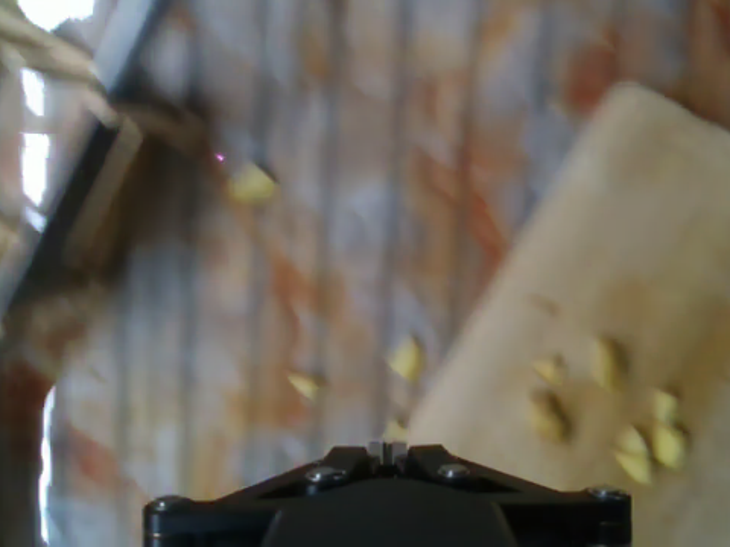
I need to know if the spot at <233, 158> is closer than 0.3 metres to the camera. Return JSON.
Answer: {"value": false}
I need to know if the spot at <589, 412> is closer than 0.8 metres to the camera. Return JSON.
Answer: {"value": true}
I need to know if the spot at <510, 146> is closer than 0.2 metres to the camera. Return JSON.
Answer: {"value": false}
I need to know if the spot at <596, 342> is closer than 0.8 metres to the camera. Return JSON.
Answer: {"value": true}
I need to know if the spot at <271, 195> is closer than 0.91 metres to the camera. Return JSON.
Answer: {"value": true}
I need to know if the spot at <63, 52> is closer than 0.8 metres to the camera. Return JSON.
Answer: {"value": true}
